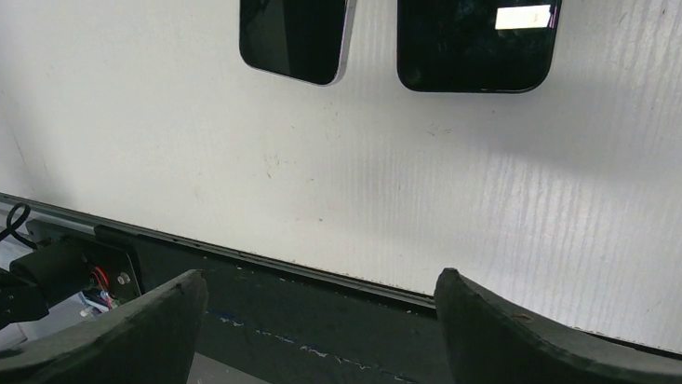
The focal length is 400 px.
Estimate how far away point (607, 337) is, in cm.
22.0
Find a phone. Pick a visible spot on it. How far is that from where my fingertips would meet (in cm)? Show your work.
Where the fingertips would meet: at (316, 271), depth ≈ 14.9 cm
Phone: at (475, 44), depth ≈ 18.6 cm
Ahead = object depth - fingertip depth = 18.6 - 14.9 = 3.7 cm
Right of the fingertips ≈ 7.5 cm
Down from the fingertips ≈ -10.2 cm
Total distance = √(ahead² + right² + down²) = √(3.7² + 7.5² + (-10.2)²) = 13.2 cm
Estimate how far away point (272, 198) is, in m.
0.294
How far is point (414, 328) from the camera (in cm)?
28.2
